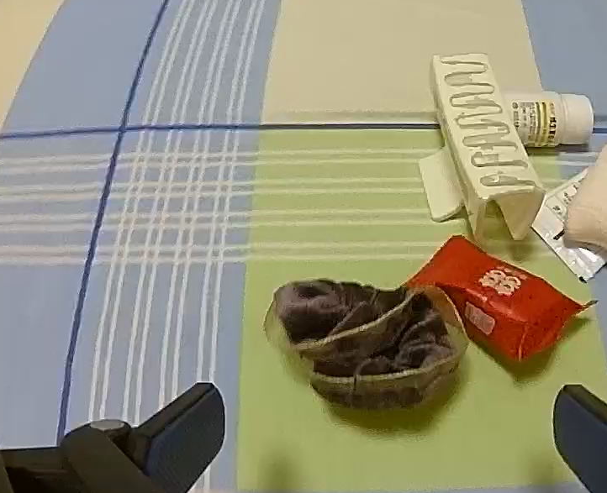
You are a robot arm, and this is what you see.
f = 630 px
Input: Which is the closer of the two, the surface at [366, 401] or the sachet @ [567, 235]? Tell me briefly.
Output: The surface at [366, 401] is closer to the camera.
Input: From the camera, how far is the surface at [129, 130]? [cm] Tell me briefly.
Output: Roughly 31.3 cm from the viewpoint.
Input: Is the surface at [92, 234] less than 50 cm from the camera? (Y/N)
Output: Y
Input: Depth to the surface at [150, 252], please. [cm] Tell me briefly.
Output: 27.5 cm, roughly.
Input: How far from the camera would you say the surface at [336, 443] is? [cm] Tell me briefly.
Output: Roughly 22.6 cm from the viewpoint.
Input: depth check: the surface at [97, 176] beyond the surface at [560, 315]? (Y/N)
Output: Y
